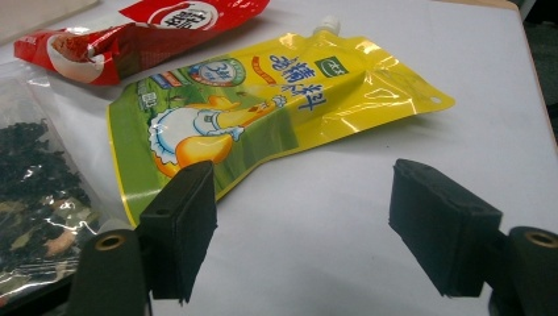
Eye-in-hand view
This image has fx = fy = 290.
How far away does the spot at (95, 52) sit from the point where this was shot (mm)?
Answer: 203mm
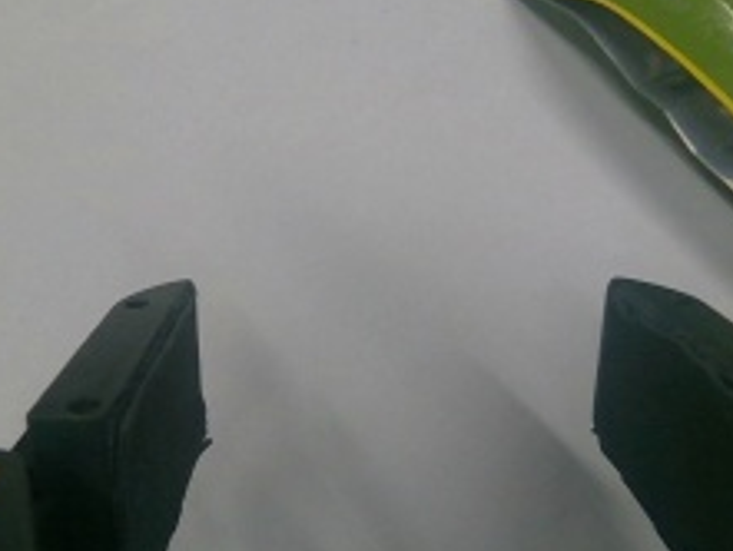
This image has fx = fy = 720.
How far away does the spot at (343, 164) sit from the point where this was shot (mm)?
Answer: 150mm
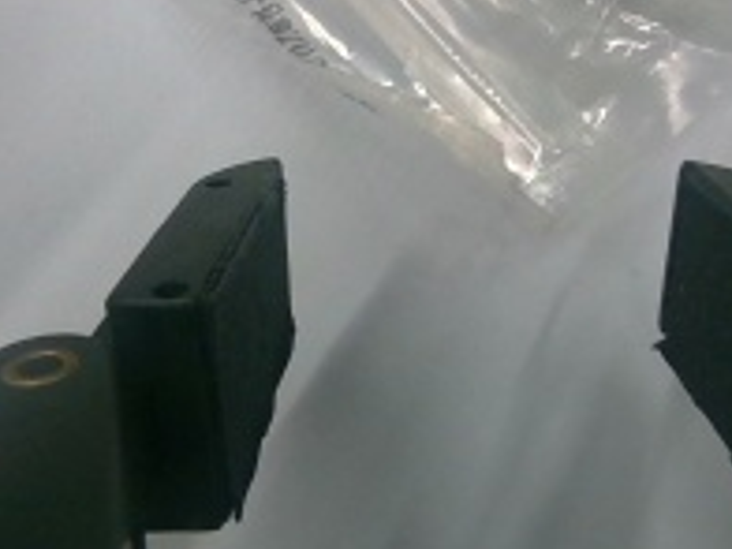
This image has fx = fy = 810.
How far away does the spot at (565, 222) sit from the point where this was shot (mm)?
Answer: 121mm
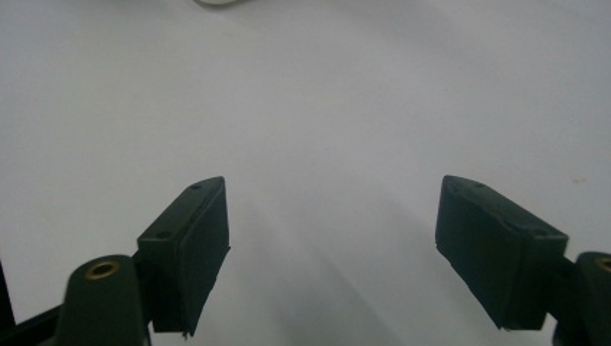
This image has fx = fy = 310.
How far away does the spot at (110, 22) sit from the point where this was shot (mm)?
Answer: 235mm
